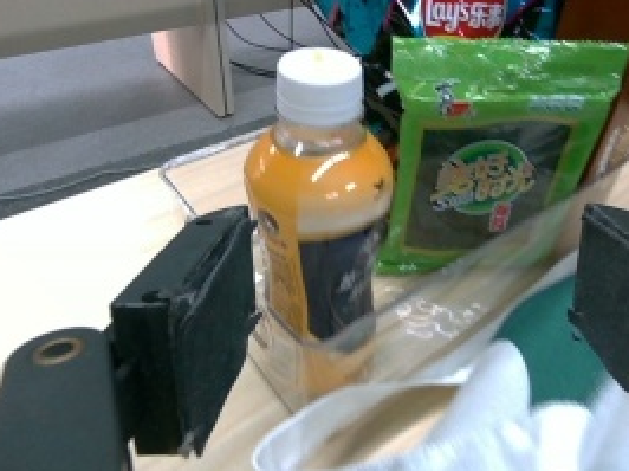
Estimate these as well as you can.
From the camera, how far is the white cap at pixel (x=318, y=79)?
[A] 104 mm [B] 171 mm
B

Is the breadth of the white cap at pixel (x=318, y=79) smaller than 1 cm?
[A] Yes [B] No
B

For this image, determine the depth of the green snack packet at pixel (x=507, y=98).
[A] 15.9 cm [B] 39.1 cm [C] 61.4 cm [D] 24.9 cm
D

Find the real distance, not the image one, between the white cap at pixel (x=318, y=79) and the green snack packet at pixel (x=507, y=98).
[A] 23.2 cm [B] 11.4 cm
B

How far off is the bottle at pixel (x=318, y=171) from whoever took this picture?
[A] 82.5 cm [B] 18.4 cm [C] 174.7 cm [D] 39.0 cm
B

